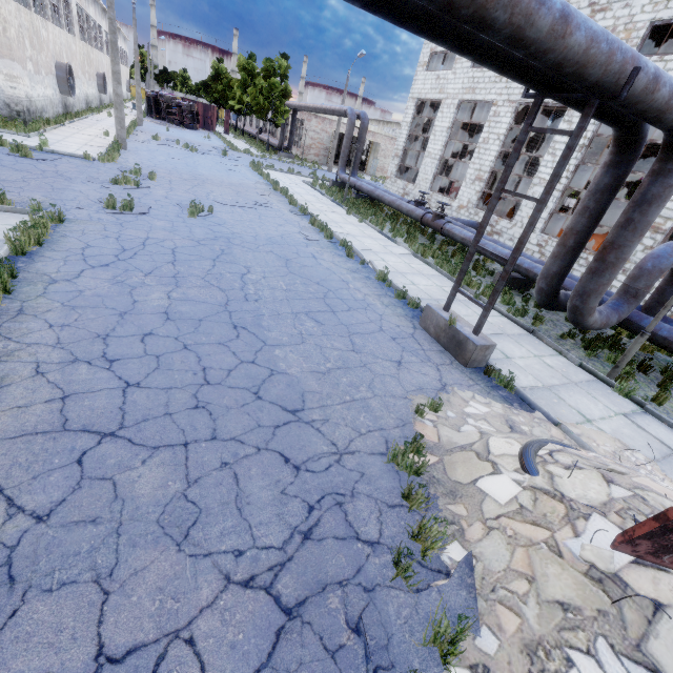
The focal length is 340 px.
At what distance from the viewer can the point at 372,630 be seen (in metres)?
2.82

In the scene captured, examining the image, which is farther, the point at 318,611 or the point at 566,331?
the point at 566,331

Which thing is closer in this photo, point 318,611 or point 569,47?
point 318,611

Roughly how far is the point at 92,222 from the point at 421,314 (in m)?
9.14

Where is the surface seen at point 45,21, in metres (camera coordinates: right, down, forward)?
(-18.16, -19.67, 21.02)

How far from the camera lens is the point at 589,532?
3.21 metres

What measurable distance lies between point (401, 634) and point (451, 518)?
4.42ft

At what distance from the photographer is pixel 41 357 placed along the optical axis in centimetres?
458

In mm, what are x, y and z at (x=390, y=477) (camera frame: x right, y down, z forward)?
(678, 1772, 4215)

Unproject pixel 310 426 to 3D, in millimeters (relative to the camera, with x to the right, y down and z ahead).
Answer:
(-355, 1239, 4637)

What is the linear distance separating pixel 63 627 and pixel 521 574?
12.4 ft

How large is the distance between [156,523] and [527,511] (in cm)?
373

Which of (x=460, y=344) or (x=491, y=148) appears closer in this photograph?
(x=460, y=344)

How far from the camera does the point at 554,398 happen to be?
680 centimetres

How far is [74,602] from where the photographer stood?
257 centimetres

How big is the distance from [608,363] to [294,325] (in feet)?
27.7

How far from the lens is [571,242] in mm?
7914

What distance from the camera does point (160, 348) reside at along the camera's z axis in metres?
5.30

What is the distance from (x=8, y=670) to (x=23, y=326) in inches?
174

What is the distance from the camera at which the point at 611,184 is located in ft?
23.7

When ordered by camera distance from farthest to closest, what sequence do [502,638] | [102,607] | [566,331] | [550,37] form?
[566,331] → [550,37] → [502,638] → [102,607]

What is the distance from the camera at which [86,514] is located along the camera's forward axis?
3.09 metres

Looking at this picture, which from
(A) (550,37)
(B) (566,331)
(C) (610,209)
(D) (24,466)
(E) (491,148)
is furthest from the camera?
(C) (610,209)
